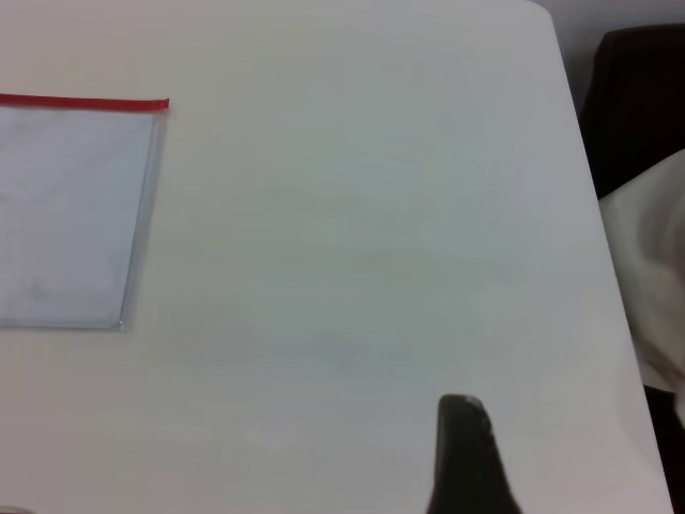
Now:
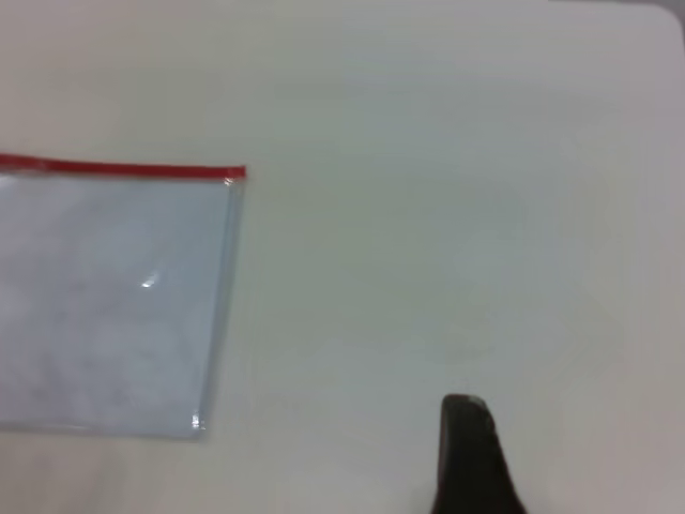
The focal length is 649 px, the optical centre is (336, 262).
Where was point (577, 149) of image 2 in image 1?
[471, 95]
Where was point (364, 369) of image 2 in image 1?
[288, 267]
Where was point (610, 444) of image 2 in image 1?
[520, 321]
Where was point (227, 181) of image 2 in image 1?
[151, 113]
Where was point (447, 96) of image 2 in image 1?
[356, 54]
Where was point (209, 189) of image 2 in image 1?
[132, 120]
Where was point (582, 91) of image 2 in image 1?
[472, 54]
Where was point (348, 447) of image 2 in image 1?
[274, 332]
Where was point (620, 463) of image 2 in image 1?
[530, 336]
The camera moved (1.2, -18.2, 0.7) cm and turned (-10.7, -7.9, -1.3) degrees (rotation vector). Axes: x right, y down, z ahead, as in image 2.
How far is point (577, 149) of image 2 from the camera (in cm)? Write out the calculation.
Match in image 1: (471, 95)
Lens distortion: small
Corrected for the turn = (471, 95) rotated by (10.7, 7.9, 1.3) degrees = (587, -48)
Disparity in y = -48 - 149 = -197 px
Pixels from centre = -48 - 262 = -310 px
Depth = (focal length * move down - pixels from centre * move ahead) / disparity = (649 * (-18.2) - (-310) * 0.7) / (-197) = (-11811.8 - (-217)) / (-197) = -11594.8 / (-197) = 58.9 cm
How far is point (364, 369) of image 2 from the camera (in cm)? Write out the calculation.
Match in image 1: (288, 267)
Lens distortion: small
Corrected for the turn = (288, 267) rotated by (10.7, 7.9, 1.3) degrees = (379, 144)
Disparity in y = 144 - 369 = -225 px
Pixels from centre = 144 - 262 = -118 px
Depth = (focal length * move down - pixels from centre * move ahead) / disparity = (649 * (-18.2) - (-118) * 0.7) / (-225) = (-11811.8 - (-82.6)) / (-225) = -11729.2 / (-225) = 52.1 cm
